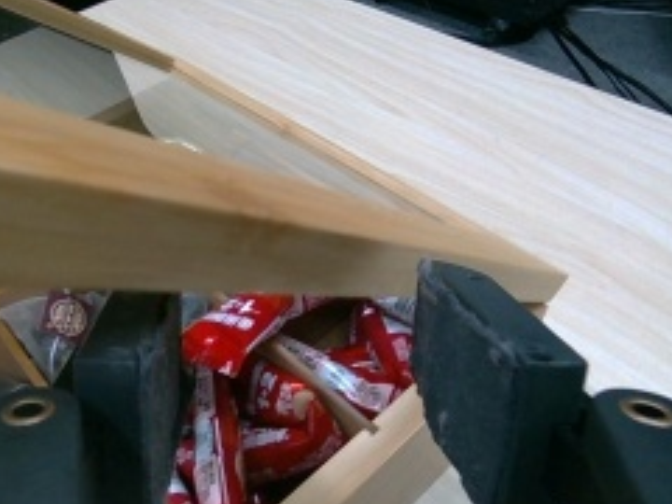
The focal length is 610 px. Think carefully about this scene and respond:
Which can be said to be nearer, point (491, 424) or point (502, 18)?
point (491, 424)

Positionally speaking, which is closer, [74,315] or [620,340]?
[74,315]

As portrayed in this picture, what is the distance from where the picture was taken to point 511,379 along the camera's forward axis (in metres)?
0.074

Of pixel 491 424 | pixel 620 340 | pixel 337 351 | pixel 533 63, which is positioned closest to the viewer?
pixel 491 424

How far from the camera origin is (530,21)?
174.8 centimetres

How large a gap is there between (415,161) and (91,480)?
0.359 metres

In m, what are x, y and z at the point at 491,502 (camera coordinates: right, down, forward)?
(0.019, 0.032, 0.079)

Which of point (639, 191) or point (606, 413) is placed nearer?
point (606, 413)

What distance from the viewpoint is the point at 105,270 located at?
6.0 cm

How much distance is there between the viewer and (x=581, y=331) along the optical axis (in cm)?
31.1

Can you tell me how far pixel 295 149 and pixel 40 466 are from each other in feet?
0.787

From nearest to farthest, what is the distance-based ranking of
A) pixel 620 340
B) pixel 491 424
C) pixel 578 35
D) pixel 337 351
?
pixel 491 424, pixel 337 351, pixel 620 340, pixel 578 35

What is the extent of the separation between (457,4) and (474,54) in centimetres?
141.8

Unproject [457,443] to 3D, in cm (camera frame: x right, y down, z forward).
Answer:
(1.6, 2.6, 8.6)

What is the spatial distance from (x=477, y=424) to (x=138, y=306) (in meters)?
0.046

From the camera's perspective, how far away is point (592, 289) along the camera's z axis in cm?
33.0

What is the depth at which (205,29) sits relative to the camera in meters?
0.533

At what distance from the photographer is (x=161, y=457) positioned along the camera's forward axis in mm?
75

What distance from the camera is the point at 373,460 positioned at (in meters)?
0.181

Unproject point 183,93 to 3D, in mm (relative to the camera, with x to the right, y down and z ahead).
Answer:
(-83, -86, 324)

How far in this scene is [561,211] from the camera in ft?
1.220

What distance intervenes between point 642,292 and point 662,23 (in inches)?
72.88

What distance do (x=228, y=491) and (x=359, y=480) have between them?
0.126 feet
